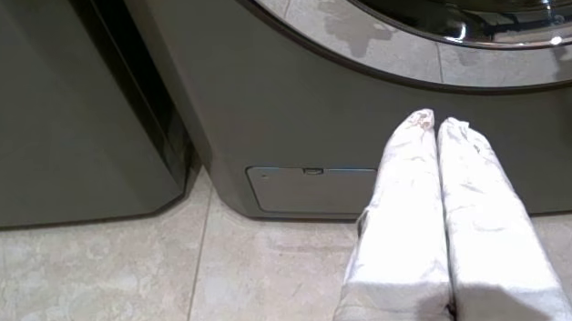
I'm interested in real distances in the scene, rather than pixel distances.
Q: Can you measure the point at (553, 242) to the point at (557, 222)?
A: 3.0 cm.
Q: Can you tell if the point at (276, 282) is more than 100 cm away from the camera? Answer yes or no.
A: No.
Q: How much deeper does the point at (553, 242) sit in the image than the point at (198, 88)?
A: 16.1 cm.
